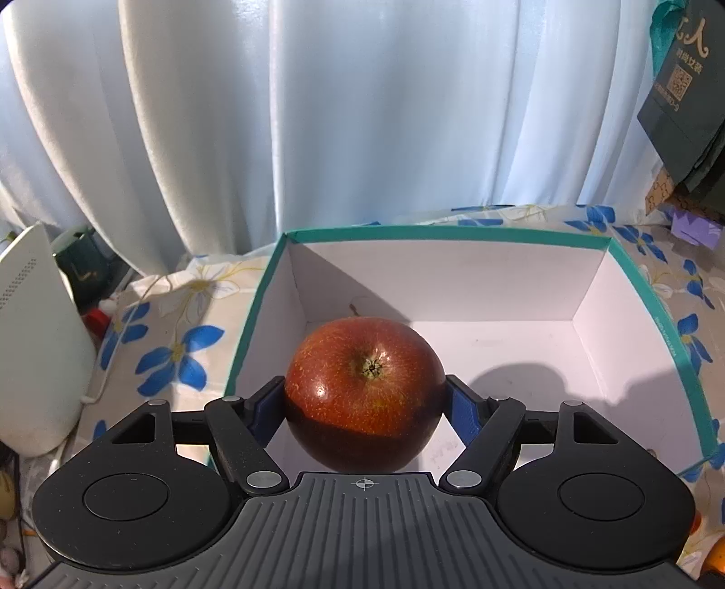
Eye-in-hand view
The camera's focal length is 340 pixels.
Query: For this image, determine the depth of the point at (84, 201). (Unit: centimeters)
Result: Approx. 28.6 cm
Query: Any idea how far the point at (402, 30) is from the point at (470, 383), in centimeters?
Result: Approx. 37.0 cm
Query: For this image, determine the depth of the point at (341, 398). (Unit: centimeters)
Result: Approx. 10.8 cm
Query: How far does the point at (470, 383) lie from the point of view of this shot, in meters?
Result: Approx. 0.273 m
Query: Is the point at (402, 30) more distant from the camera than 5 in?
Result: Yes
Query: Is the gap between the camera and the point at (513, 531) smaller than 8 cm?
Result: Yes
